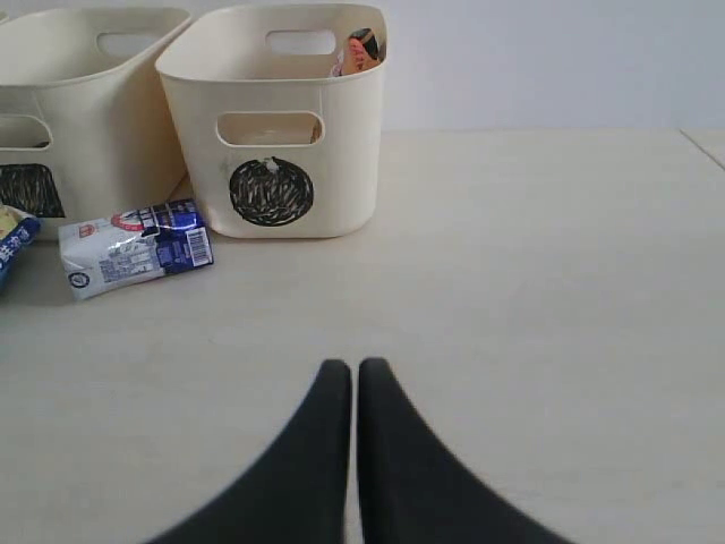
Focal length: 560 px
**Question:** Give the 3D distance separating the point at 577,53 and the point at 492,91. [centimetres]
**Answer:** Around 9.7 cm.

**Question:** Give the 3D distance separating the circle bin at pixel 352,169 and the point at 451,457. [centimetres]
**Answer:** Around 38.4 cm.

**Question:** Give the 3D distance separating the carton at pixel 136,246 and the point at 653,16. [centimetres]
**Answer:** Around 56.3 cm.

